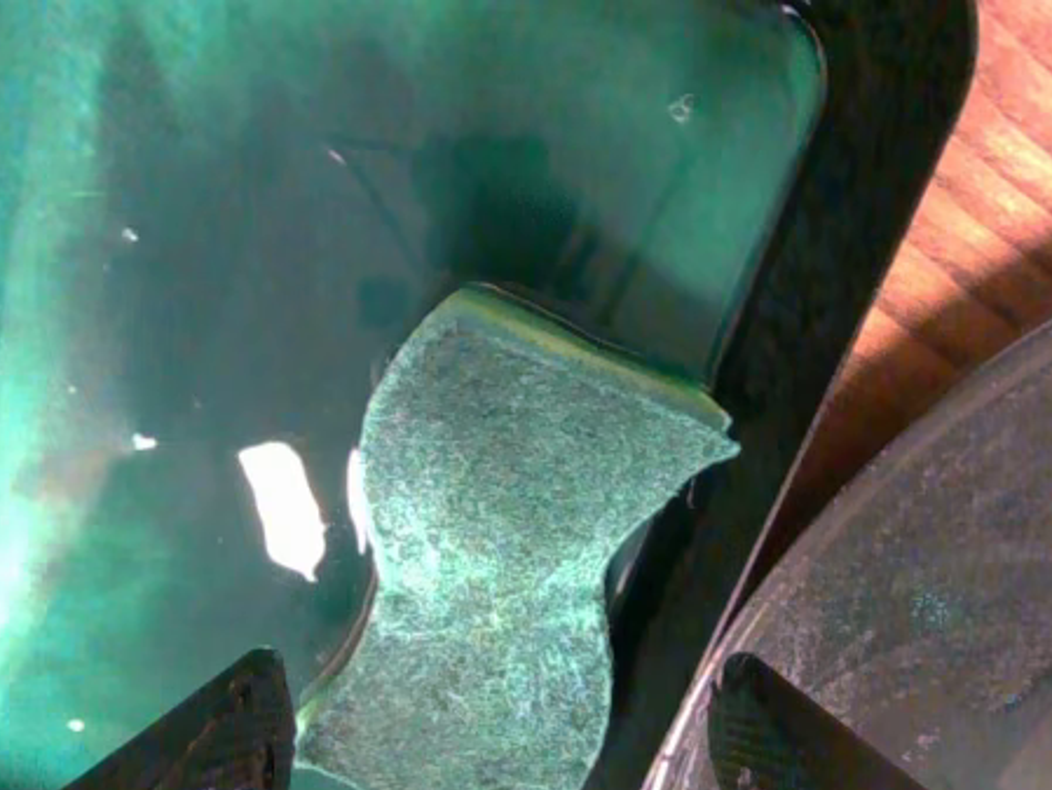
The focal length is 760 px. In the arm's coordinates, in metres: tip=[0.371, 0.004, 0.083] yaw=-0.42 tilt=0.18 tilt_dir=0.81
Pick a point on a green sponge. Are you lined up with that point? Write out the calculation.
Green sponge: at (497, 540)
Spot straight below the gripper: (479, 499)
Error right in the image ≈ 0.004 m
Error up in the image ≈ -0.009 m
Image right, in the arm's axes = (cos(yaw), sin(yaw)) = (cos(-0.42), sin(-0.42)) = (0.913, -0.408)
Image up, in the arm's axes = (-sin(yaw), cos(yaw)) = (0.408, 0.913)
Move = error right × image right + error up × image up = 0.004 × (0.913, -0.408) + (-0.009) × (0.408, 0.913) = (0.000, -0.010) m
Goal = tip + move = (0.371, 0.004) + (0.000, -0.010) = (0.371, -0.006) m
Length of the move = √(0.000² + (-0.010)²) = 0.010 m
Lined up (within 0.02 m)? 0.010 < 0.02, so yes
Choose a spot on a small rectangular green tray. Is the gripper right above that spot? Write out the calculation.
Small rectangular green tray: at (872, 212)
Spot straight below the gripper: (479, 499)
Error right in the image ≈ 0.073 m
Error up in the image ≈ 0.058 m
Image right, in the arm's axes = (cos(yaw), sin(yaw)) = (cos(-0.42), sin(-0.42)) = (0.913, -0.408)
Image up, in the arm's axes = (-sin(yaw), cos(yaw)) = (0.408, 0.913)
Move = error right × image right + error up × image up = 0.073 × (0.913, -0.408) + 0.058 × (0.408, 0.913) = (0.090, 0.023) m
Goal = tip + move = (0.371, 0.004) + (0.090, 0.023) = (0.461, 0.027) m
Length of the move = √(0.090² + 0.023²) = 0.093 m
Lined up (within 0.02 m)? 0.093 ≥ 0.02, so no
